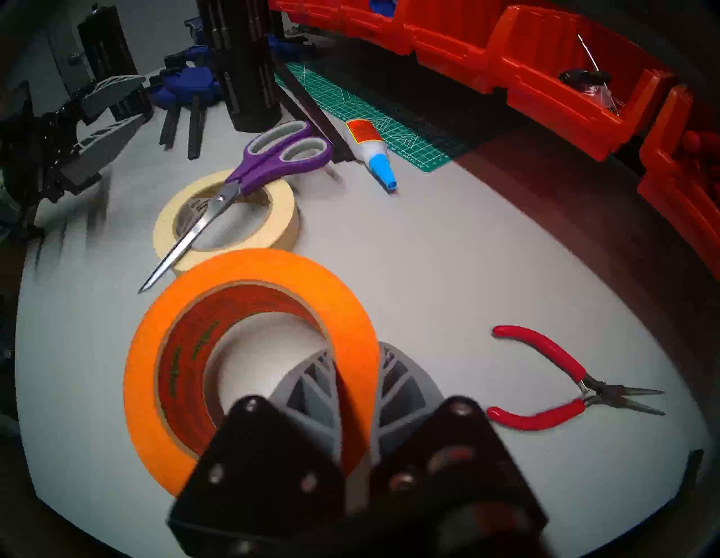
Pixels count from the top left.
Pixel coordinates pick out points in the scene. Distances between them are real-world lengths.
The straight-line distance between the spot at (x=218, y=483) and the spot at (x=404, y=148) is 0.316 metres.
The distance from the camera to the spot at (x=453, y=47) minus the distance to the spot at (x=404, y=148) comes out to -0.112 metres.
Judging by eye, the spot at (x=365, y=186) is 0.258 metres from the camera.
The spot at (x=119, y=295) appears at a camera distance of 0.196 metres.
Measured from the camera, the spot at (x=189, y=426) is 0.111 metres away.
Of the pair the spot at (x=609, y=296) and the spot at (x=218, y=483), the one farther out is the spot at (x=609, y=296).
